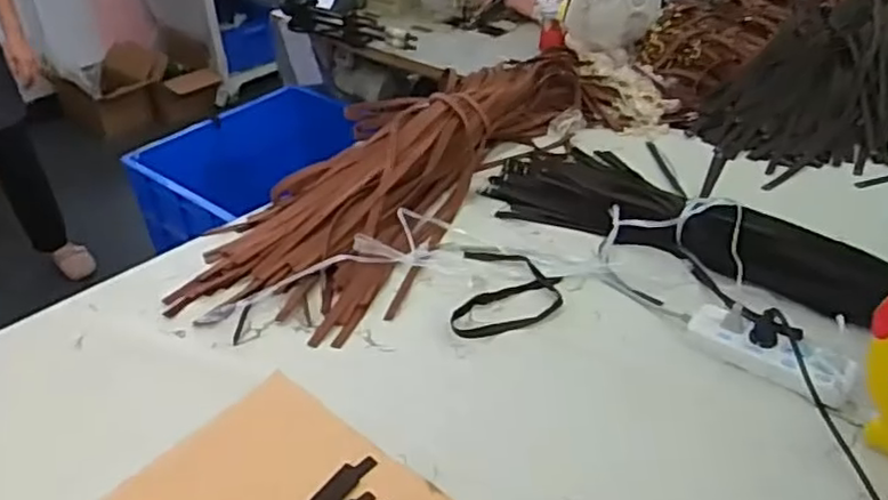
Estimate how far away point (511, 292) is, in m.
1.086
